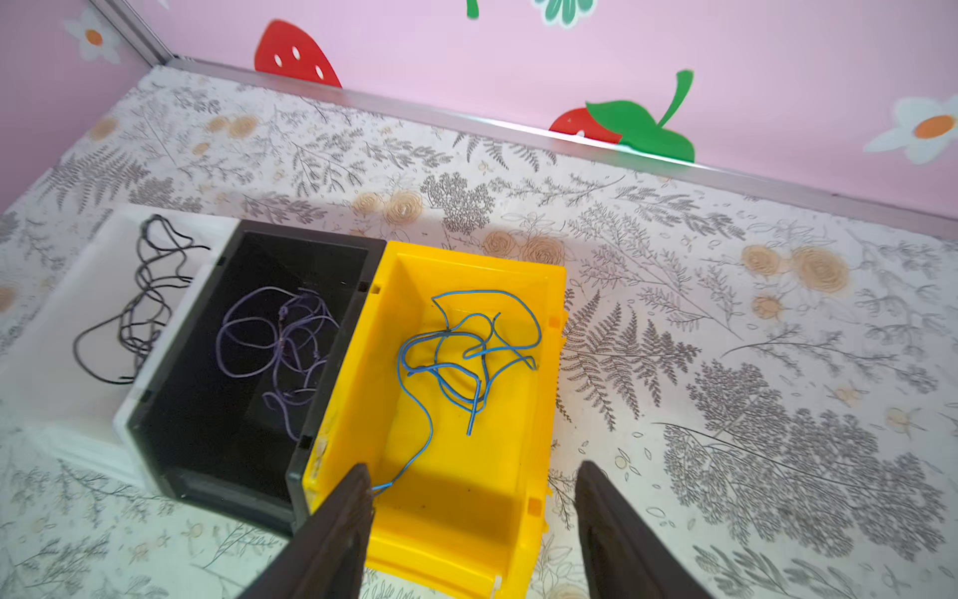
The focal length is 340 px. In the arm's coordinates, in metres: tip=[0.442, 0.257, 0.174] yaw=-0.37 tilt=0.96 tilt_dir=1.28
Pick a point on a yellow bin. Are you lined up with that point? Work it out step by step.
Yellow bin: pixel (455, 508)
Going straight down, the gripper lands at: (496, 481)
Error right in the picture ≈ -0.027 m
Error up in the picture ≈ -0.015 m
Picture right, in the arm's axes = (cos(yaw), sin(yaw)) = (cos(-0.37), sin(-0.37)) = (0.932, -0.362)
Picture up, in the arm's axes = (-sin(yaw), cos(yaw)) = (0.362, 0.932)
Move = error right · picture right + error up · picture up = -0.027 · (0.932, -0.362) + (-0.015) · (0.362, 0.932) = (-0.031, -0.004) m
New position = tip + move = (0.442, 0.257) + (-0.031, -0.004) = (0.411, 0.253) m
Distance to move = √((-0.031)² + (-0.004)²) = 0.031 m
Lined up (within 0.02 m)? 0.031 ≥ 0.02, so no
